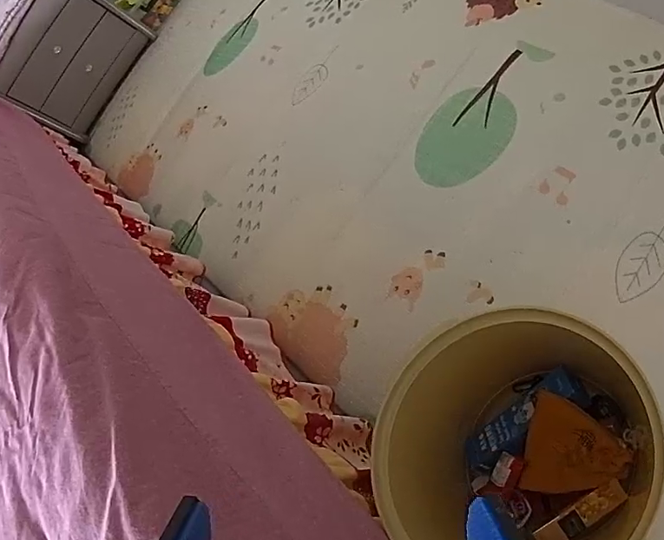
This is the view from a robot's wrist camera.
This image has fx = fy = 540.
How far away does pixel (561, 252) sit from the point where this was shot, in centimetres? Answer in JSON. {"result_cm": 73.4}
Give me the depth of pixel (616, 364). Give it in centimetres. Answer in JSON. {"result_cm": 42.7}
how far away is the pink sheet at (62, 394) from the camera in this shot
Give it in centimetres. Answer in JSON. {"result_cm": 40.8}
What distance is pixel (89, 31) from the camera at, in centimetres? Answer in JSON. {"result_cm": 144.0}
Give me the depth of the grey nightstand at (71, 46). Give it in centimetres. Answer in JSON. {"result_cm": 142.5}
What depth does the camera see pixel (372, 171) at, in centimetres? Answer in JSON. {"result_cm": 95.4}
